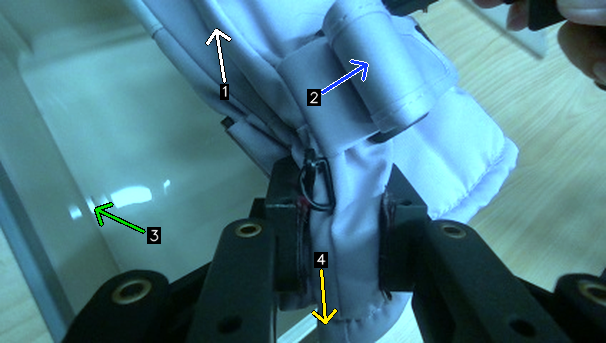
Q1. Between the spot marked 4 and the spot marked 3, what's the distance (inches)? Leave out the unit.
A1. 6.5

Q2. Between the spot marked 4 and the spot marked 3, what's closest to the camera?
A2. spot marked 4

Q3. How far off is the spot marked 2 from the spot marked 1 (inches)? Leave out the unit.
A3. 1.9

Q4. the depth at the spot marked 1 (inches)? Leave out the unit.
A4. 3.7

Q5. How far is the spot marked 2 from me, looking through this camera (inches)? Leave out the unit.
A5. 3.0

